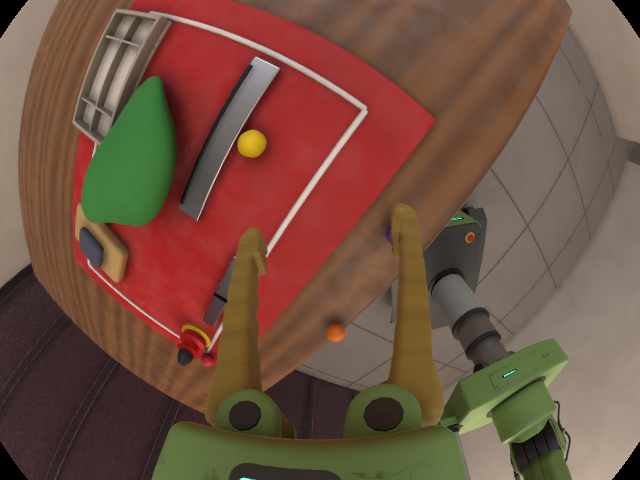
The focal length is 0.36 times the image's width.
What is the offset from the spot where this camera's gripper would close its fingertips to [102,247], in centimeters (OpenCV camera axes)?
(-32.6, 1.9, 5.4)

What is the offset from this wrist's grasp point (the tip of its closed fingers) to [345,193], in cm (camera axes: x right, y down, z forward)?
(2.0, -3.7, 4.3)

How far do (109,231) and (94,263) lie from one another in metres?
0.060

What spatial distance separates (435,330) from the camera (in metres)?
1.380

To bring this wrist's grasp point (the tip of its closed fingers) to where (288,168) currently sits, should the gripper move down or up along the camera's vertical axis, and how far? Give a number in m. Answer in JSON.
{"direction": "up", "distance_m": 0.060}

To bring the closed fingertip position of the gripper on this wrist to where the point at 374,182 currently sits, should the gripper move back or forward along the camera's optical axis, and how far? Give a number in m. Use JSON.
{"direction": "forward", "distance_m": 0.037}

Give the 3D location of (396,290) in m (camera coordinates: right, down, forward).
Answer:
(0.370, 0.244, 1.042)

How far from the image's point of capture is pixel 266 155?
203mm

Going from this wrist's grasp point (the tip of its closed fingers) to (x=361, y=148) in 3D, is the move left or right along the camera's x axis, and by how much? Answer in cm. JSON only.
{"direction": "right", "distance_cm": 3.3}

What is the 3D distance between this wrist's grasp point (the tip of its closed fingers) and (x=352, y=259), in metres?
0.092

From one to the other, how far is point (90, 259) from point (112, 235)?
6.4cm

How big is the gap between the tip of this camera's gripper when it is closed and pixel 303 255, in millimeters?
82

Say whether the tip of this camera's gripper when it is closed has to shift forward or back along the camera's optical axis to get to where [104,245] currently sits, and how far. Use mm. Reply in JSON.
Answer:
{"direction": "forward", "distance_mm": 57}

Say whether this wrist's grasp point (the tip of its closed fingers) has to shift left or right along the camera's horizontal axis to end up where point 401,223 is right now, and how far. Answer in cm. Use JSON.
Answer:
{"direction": "right", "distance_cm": 4.6}

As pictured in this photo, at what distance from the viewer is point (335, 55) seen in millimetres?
158

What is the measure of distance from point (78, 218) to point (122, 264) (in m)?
0.116

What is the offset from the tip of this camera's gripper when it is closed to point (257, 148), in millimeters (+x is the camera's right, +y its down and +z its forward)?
(-59, -71, 8)

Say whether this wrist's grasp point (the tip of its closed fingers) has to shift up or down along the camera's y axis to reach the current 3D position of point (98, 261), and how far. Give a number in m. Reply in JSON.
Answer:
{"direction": "down", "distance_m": 0.041}

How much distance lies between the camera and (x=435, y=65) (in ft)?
0.518

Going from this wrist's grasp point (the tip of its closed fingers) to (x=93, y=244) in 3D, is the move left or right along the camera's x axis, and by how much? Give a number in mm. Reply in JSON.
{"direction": "left", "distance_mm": 336}
